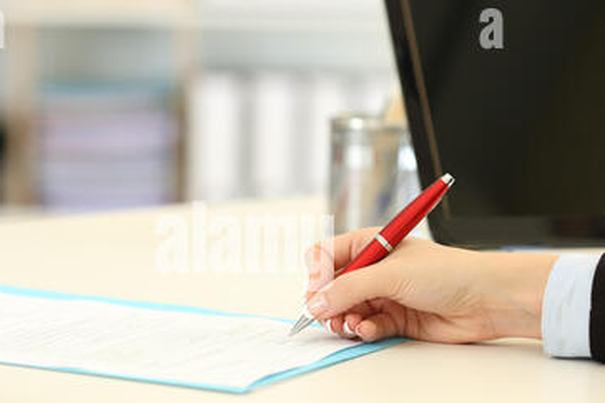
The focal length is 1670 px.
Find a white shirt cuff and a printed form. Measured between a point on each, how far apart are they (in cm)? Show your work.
White shirt cuff: pixel (569, 305), depth ~ 102.6 cm
Printed form: pixel (120, 335), depth ~ 103.1 cm
Difference across the image ~ 27.7 cm
Depth difference = 103.1 - 102.6 = 0.5 cm
Straight-line distance = sqrt(difference across the image**2 + depth difference**2) = sqrt(27.7**2 + 0.5**2) = 27.7 cm
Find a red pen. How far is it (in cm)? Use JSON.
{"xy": [391, 235], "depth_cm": 104.6}
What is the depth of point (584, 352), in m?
1.01
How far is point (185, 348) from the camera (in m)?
1.00
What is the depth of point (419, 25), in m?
1.18
